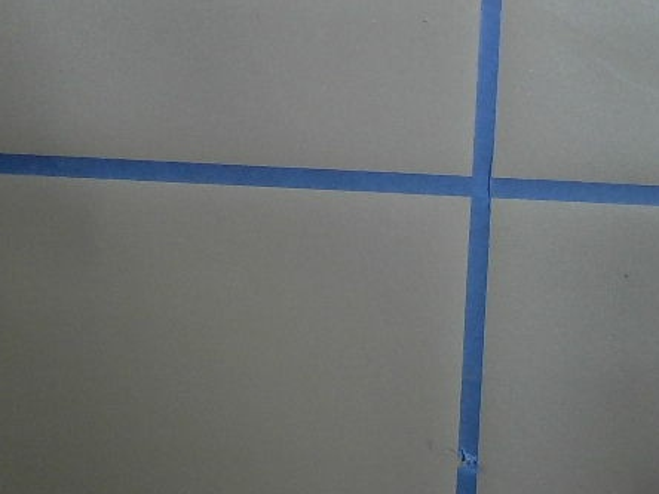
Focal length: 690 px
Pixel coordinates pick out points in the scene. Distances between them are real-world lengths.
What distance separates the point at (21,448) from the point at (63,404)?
Somewhere around 2.9 cm.
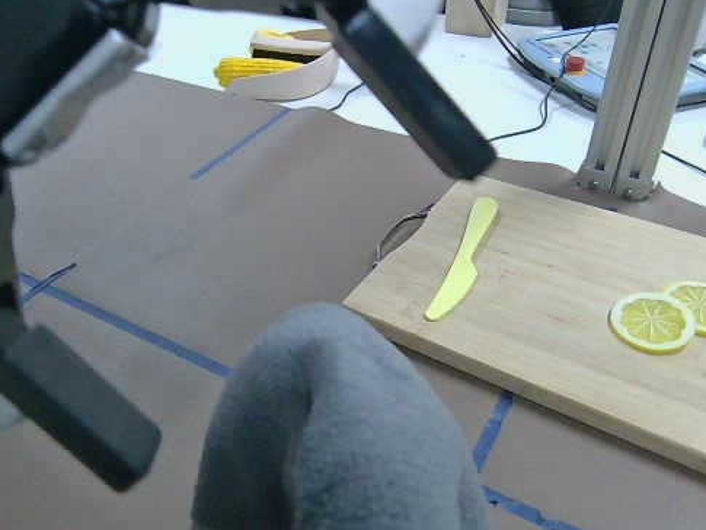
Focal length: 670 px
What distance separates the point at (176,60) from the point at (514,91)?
Somewhere around 60.6 cm.
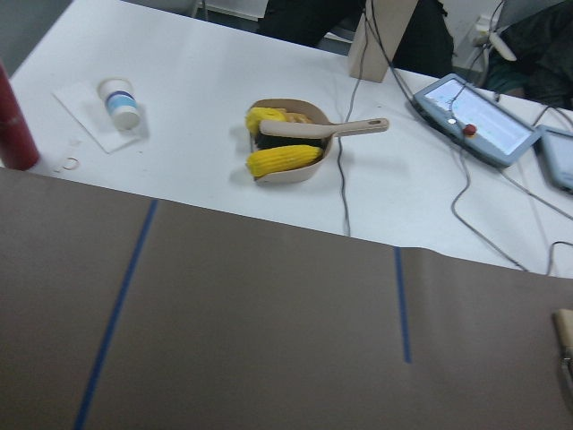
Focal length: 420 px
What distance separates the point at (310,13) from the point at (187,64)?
Somewhere around 38.8 cm.
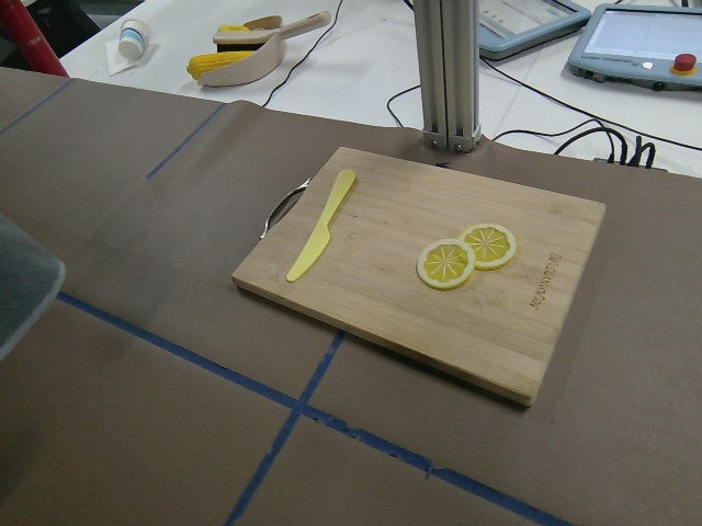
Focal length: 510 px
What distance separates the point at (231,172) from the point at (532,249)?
Somewhere around 41.4 cm.
